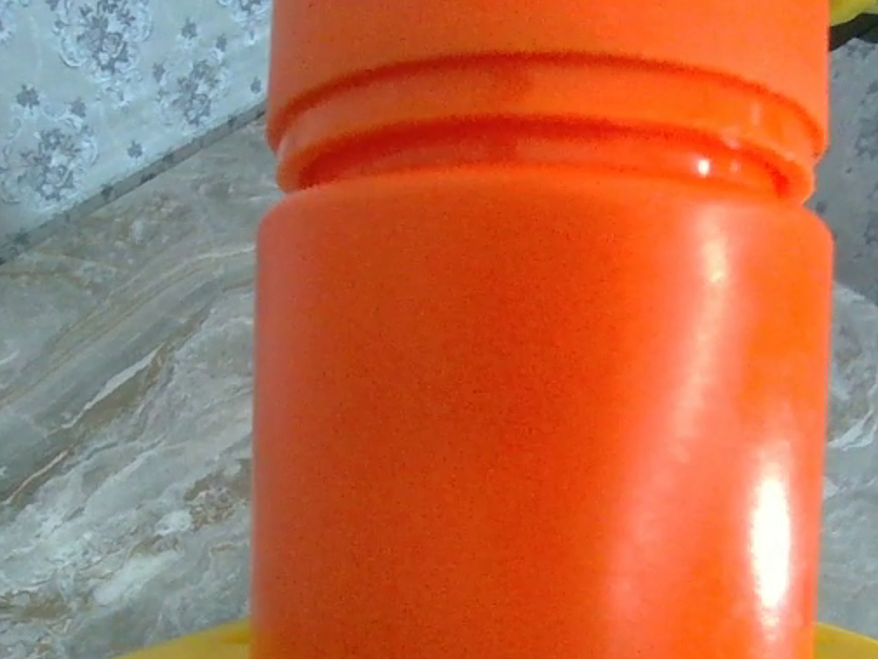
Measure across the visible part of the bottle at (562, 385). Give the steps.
True size ≈ 4.7 cm
Edge pixels: (257, 380), (827, 390)
Size in pixels = √((827 − 257)² + (390 − 380)²) = 570 px
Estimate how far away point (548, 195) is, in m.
0.05
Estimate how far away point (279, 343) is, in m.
0.05
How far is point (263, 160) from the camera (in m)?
0.51
